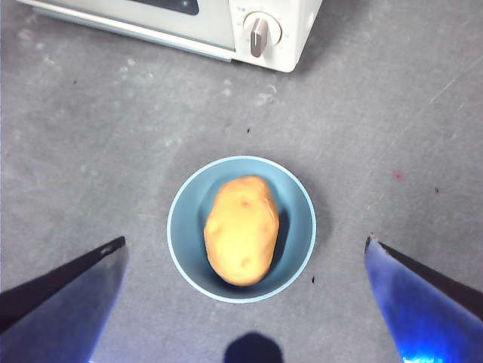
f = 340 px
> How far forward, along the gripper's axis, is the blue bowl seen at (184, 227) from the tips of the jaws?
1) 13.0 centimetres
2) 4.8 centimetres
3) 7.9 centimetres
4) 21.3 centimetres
1
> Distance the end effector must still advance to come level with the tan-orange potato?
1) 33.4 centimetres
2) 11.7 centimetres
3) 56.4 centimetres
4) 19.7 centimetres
2
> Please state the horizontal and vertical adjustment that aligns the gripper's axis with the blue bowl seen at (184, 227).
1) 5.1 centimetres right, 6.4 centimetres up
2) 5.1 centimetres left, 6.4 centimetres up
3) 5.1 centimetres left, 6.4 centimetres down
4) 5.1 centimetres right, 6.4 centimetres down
3
